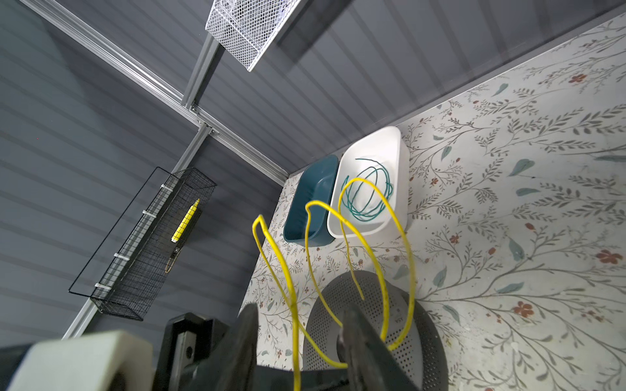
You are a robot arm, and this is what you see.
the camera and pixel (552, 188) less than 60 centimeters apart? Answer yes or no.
Yes
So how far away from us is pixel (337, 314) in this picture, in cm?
Close to 35.2 centimeters.
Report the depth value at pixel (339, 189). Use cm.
I'd estimate 52.5 centimeters.
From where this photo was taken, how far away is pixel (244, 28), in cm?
39.0 centimeters.
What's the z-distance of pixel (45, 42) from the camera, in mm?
Estimated at 609 millimeters.
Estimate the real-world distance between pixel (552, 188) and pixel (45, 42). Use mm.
Around 1151 millimeters, point to point.
